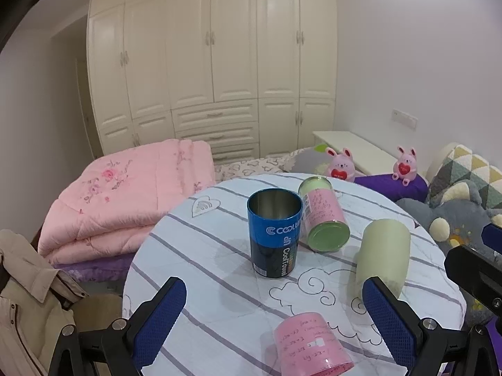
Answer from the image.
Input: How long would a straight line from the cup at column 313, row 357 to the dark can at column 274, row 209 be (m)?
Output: 0.185 m
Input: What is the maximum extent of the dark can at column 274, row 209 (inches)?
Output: 4.7 in
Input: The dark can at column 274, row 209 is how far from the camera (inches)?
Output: 10.9 in
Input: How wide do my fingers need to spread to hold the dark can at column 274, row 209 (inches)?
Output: 2.3 in
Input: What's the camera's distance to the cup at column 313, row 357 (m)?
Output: 0.150 m
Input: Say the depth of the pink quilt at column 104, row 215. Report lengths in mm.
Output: 644 mm
